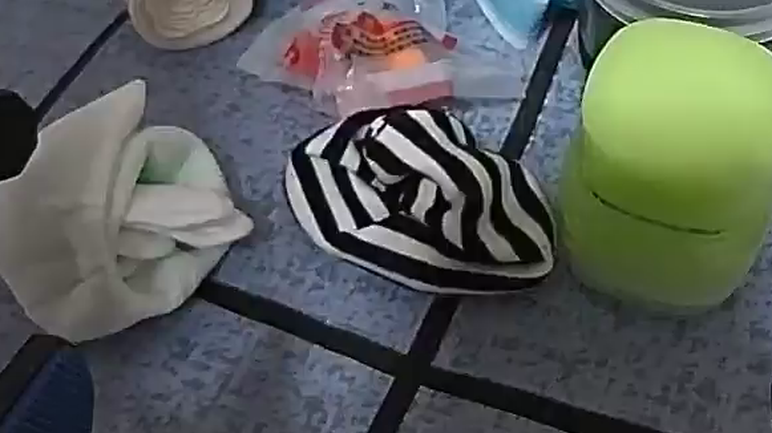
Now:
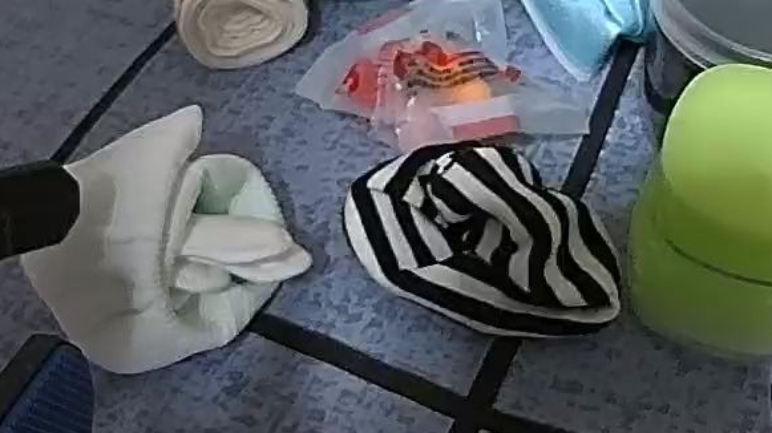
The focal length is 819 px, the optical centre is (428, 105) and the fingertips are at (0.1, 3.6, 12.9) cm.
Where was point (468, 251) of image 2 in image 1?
[404, 211]
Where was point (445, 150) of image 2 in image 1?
[379, 114]
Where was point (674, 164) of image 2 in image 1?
[595, 117]
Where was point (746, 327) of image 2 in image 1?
[678, 279]
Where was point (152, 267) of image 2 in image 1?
[98, 235]
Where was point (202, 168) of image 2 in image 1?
[146, 139]
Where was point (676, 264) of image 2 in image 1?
[606, 218]
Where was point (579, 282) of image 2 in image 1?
[513, 238]
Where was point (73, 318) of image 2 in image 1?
[27, 289]
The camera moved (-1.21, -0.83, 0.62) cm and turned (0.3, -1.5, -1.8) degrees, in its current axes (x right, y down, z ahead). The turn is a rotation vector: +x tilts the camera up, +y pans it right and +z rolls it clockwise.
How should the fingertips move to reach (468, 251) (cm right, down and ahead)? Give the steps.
Match in image 1: (404, 211)
Lens distortion: small
Without the rotation = (404, 211) rotated by (-0.3, 1.5, 1.8) degrees = (422, 215)
Shift in x = 422 − 468 = -46 px
Pixels from centre = 422 − 428 = -6 px
Depth = (focal length × move right − pixels from centre × move ahead) / shift = (819 × (-1.21) − (-6) × 0.62) / (-46) = (-990.99 − (-3.72)) / (-46) = -987.27 / (-46) = 21.5 cm
Right of the camera = (x − centre x) × depth / focal length = (468 − 428) × 21.5 / 819 = 1.1 cm
Down from the camera = (y − centre y) × depth / focal length = (251 − 105) × 21.5 / 819 = 3.8 cm
From the fingertips = (right, down, depth) − fingertips = (1.1, 3.8, 21.5) − (0.1, 3.6, 12.9) = (1.0, 0.2, 8.6) cm
Would closing now pinch that exact spot? no
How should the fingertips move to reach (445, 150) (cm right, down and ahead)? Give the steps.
Match in image 1: (379, 114)
Lens distortion: small
Without the rotation = (379, 114) rotated by (-0.3, 1.5, 1.8) degrees = (400, 117)
Shift in x = 400 − 445 = -45 px
Pixels from centre = 400 − 428 = -28 px
Depth = (focal length × move right − pixels from centre × move ahead) / shift = (819 × (-1.21) − (-28) × 0.62) / (-45) = (-990.99 − (-17.36)) / (-45) = -973.63 / (-45) = 21.6 cm
Right of the camera = (x − centre x) × depth / focal length = (445 − 428) × 21.6 / 819 = 0.4 cm
Down from the camera = (y − centre y) × depth / focal length = (150 − 105) × 21.6 / 819 = 1.2 cm
From the fingertips = (right, down, depth) − fingertips = (0.4, 1.2, 21.6) − (0.1, 3.6, 12.9) = (0.3, -2.4, 8.7) cm
Would closing now pinch that exact spot? no
